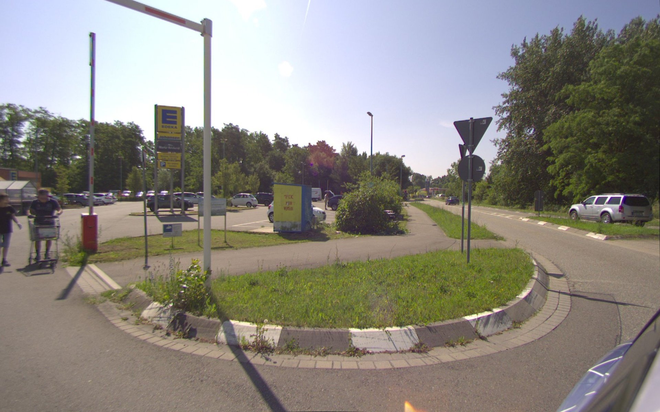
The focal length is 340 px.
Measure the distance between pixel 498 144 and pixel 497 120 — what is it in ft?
19.8

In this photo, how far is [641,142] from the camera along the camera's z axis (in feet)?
91.9

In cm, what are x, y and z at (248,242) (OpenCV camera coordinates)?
(-280, 142, 1232)

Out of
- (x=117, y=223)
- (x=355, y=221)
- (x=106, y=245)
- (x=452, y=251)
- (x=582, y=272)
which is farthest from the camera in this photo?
(x=117, y=223)

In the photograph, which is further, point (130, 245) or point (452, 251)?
point (130, 245)

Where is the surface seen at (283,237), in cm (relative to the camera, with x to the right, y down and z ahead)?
(-175, 140, 1416)

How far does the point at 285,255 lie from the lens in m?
9.66

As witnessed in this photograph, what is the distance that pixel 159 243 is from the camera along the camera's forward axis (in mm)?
11480

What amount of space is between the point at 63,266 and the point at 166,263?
2265 millimetres

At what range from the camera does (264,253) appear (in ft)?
33.0

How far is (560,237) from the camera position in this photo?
13.8 meters

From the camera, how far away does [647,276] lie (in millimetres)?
6892

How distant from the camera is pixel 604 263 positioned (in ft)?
27.0

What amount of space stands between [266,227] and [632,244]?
14566 millimetres

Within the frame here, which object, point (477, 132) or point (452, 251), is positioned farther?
point (452, 251)

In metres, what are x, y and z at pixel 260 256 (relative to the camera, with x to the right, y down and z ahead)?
(-1.77, 1.44, 9.35)

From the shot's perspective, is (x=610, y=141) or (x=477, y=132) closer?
(x=477, y=132)

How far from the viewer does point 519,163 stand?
42.3 metres

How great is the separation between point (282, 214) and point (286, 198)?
708mm

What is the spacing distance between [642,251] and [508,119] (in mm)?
37740

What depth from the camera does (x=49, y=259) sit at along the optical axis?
7.77 meters

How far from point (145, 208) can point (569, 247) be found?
13.1 meters

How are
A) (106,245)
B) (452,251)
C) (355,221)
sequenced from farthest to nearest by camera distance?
(355,221)
(106,245)
(452,251)
